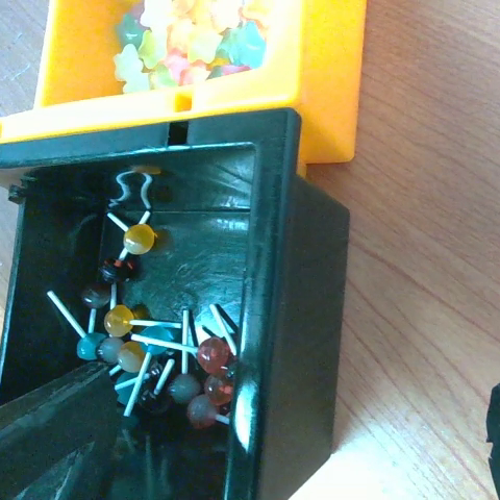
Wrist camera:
sideways offset of the black bin near 252,242 from fingertips (inches): left by 0.5
the yellow bin near 307,73 vertical alignment error from the tool axis, hand camera (inches): up by 2.6
Vertical end effector aim correction toward the black bin near 252,242 (wrist cam): up
forward fingertip travel left to the yellow bin near 307,73 (inches): 1.6
